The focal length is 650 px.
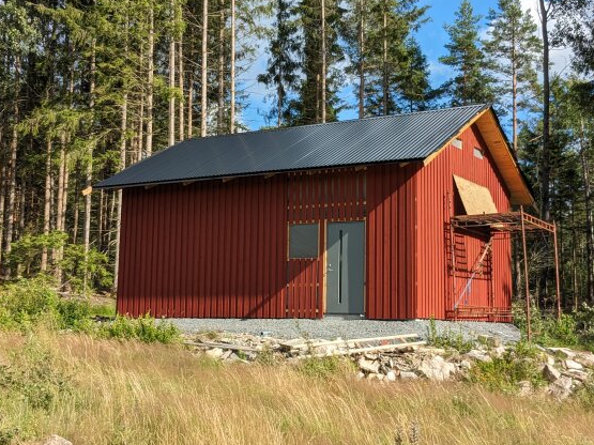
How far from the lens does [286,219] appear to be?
16111mm

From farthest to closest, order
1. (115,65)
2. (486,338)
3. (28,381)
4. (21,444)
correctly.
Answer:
(115,65), (486,338), (28,381), (21,444)

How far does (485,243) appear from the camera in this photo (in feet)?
60.2

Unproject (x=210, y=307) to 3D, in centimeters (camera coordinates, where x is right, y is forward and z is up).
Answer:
(-221, 1681, -216)

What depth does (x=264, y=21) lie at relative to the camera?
28.1 metres

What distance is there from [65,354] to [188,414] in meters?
4.28

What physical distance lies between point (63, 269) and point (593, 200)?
3294 centimetres

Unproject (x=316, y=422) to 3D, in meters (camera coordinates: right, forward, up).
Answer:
(0.18, 6.20, -1.87)

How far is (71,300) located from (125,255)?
6.15 ft

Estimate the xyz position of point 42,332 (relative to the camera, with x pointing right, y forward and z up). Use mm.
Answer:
(-4274, 11158, -1838)

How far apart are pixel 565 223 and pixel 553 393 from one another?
38.7 meters

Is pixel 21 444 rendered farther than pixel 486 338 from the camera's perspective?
No

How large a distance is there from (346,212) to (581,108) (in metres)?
14.2

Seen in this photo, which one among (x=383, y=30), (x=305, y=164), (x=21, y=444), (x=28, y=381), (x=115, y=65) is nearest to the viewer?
(x=21, y=444)

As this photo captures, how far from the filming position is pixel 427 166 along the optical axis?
1543 centimetres

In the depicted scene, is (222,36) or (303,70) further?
(303,70)

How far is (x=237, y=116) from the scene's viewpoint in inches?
1383

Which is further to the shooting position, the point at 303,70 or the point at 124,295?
the point at 303,70

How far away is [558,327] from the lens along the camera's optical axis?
15.6 meters

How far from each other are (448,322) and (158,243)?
806cm

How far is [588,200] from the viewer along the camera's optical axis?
117 feet

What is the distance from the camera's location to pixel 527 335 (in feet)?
47.4

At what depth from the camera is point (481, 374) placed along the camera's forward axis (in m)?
9.46
